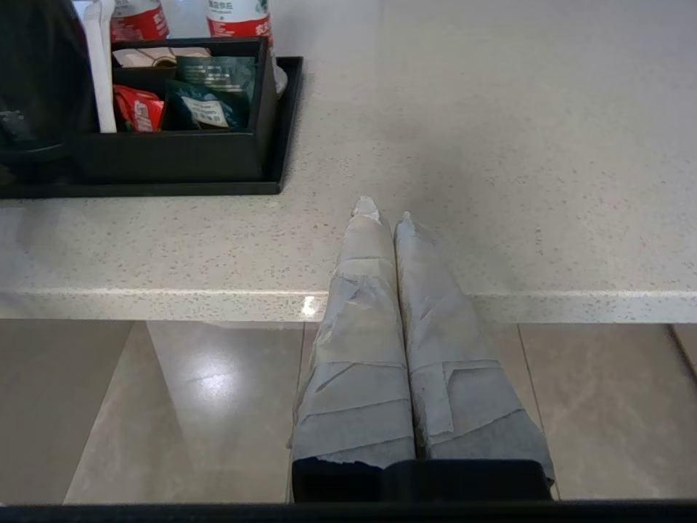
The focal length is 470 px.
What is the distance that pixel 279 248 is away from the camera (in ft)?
1.20

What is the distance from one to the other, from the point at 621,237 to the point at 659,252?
0.03m

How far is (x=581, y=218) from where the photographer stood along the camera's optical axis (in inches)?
15.10

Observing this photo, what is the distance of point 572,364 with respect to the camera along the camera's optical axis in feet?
4.22

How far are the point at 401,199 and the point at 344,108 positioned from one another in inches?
5.82

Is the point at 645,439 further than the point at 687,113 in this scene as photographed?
Yes

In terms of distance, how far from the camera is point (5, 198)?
0.41 metres

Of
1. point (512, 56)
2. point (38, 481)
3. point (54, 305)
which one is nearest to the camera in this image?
point (54, 305)

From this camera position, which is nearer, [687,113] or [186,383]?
[687,113]

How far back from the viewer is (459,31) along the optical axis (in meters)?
0.60

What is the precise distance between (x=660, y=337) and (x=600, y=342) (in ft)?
0.58

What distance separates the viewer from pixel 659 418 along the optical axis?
119.1 centimetres

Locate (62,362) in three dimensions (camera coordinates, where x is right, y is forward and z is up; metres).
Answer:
(-0.681, 1.110, -0.240)

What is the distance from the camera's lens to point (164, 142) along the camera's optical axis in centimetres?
38.7

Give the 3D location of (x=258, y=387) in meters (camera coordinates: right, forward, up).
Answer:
(-0.241, 1.257, -0.339)

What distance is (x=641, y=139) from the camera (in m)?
0.45

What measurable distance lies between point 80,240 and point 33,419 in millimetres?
880

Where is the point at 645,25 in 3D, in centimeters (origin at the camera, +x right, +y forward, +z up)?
(39.0, 60.6, 30.9)

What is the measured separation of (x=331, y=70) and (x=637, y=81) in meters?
0.35

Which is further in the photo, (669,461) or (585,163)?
(669,461)

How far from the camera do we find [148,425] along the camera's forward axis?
120.2 cm

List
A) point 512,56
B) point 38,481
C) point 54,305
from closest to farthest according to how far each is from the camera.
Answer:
point 54,305 → point 512,56 → point 38,481

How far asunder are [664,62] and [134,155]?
0.59 metres
